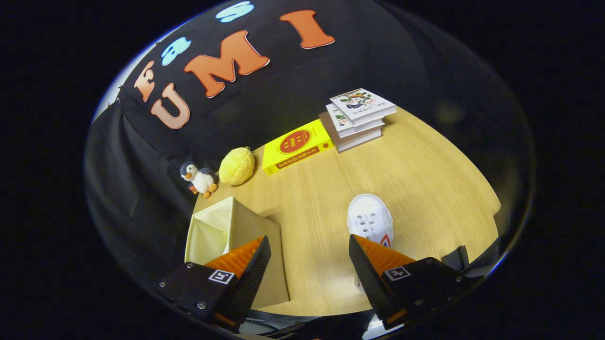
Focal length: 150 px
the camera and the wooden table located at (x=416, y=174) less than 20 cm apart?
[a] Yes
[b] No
[b] No
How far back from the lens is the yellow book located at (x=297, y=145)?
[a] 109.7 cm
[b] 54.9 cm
[b] 54.9 cm
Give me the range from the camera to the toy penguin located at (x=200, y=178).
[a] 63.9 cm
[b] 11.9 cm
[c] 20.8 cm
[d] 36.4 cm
[a] 63.9 cm
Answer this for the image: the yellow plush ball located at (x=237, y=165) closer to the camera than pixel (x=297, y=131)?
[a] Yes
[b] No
[a] Yes
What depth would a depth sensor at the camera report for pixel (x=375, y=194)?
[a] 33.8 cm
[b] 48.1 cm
[a] 33.8 cm
